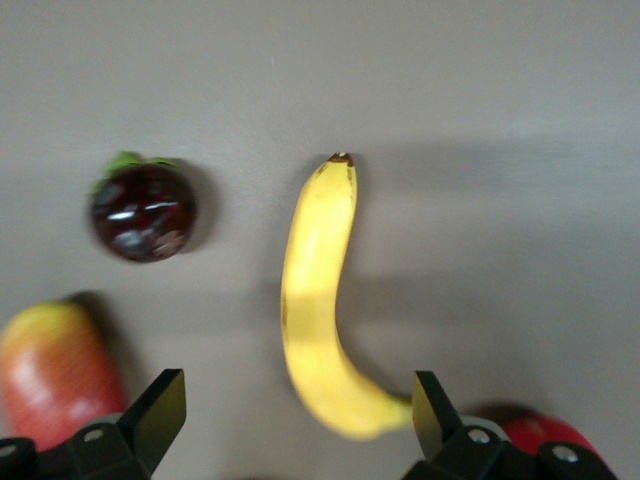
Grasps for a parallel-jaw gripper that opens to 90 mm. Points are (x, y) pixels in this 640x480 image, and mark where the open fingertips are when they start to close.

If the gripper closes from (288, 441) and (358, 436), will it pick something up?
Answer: No

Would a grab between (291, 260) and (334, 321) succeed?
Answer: No

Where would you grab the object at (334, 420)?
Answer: [[269, 316], [356, 296]]

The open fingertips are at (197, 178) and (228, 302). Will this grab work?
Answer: No

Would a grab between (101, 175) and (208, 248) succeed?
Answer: Yes

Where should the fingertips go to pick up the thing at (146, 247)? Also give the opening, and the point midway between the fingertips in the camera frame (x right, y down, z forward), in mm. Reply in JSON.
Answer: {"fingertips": [[138, 145], [174, 272]], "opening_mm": 79, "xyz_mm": [-102, -21, 236]}

